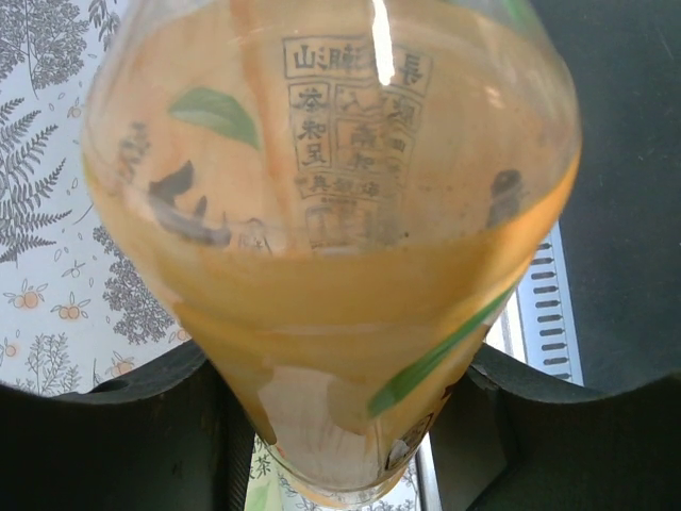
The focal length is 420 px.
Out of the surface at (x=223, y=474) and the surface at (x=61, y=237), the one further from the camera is the surface at (x=61, y=237).
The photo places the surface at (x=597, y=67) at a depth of 33.0 cm.
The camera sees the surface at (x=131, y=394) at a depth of 6.8 cm.
